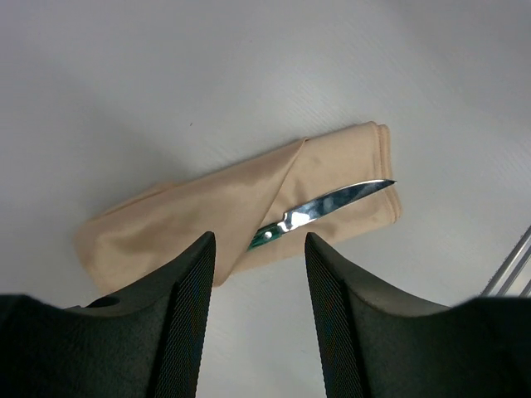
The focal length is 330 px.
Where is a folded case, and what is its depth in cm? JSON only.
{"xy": [166, 224], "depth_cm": 23.7}
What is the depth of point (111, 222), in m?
0.222
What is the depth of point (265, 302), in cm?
29.9
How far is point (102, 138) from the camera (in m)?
0.249
